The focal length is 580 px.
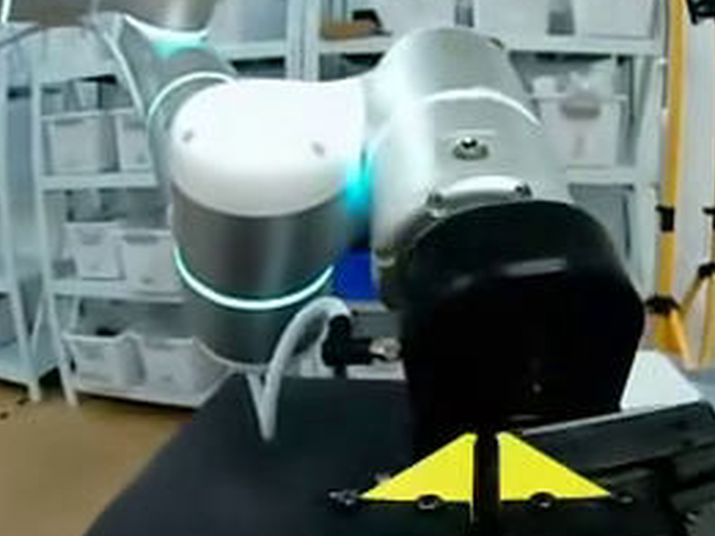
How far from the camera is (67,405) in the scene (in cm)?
233.5

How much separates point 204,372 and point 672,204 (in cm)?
178.7

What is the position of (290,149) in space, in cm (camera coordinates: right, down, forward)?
(-3.3, -5.6, 27.4)

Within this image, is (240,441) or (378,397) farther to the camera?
(378,397)

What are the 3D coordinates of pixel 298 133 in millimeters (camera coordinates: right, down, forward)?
(-30, -65, 279)

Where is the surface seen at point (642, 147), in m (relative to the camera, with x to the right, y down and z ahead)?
(1.078, -0.465, 1.996)

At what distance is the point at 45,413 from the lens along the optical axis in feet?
7.365

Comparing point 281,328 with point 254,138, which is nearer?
point 254,138

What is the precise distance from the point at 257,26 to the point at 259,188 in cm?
187.2

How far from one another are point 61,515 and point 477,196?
1.906 meters

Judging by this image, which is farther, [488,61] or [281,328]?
[281,328]

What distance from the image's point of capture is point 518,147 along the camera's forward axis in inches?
9.55

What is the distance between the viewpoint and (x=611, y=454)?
156 mm

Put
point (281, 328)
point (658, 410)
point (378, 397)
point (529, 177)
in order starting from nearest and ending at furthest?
point (658, 410)
point (529, 177)
point (281, 328)
point (378, 397)

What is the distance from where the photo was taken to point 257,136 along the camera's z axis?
0.898ft

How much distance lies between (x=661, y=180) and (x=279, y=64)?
4.847ft

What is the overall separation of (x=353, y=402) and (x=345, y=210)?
1.369 ft

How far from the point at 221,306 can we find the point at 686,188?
7.405ft

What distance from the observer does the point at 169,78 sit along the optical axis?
0.490 meters

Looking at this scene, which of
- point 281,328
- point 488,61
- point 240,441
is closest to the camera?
point 488,61

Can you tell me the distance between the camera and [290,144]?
27.5cm

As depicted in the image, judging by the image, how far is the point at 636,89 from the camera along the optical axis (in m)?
1.913

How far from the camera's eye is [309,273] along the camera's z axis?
12.62 inches
